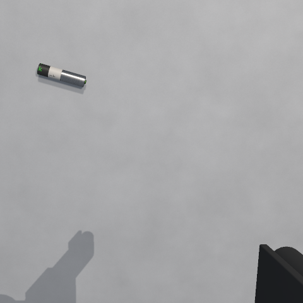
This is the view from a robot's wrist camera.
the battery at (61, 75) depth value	10.6 inches.
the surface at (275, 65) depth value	12.3 inches.
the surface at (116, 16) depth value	10.9 inches.
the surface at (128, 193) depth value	12.2 inches.
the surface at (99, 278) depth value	12.7 inches.
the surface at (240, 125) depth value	12.5 inches.
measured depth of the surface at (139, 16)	11.1 inches.
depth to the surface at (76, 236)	12.2 inches.
